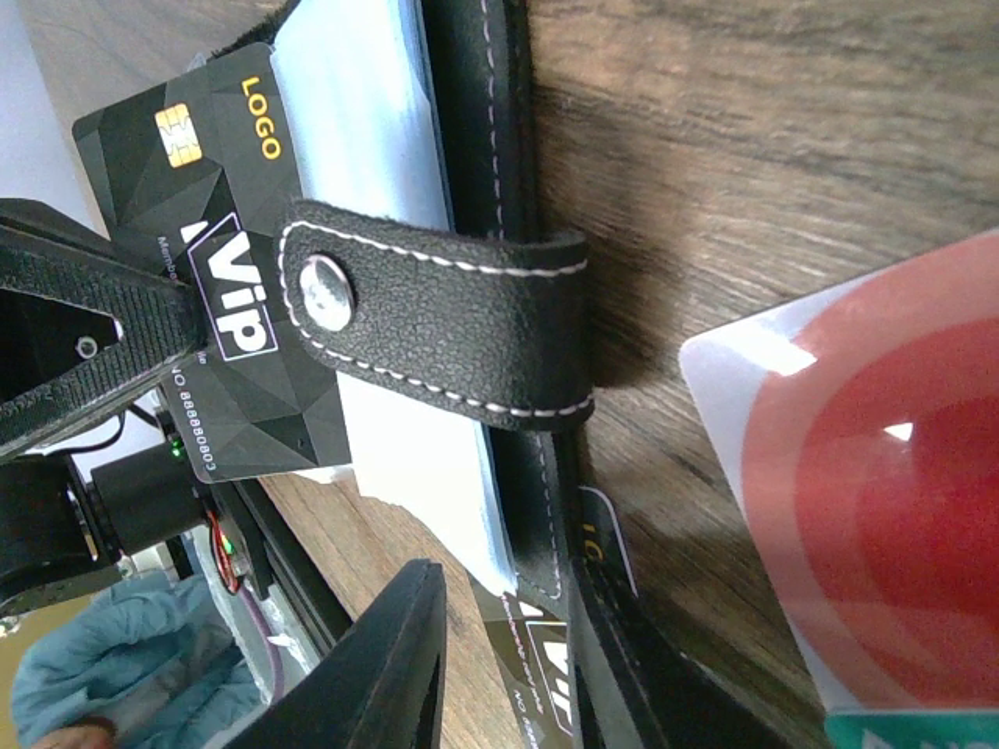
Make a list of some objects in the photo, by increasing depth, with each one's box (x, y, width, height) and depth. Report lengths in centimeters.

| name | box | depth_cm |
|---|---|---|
| red and white card | [681, 231, 318, 481] | 5.5 |
| white paper | [272, 0, 245, 595] | 8.4 |

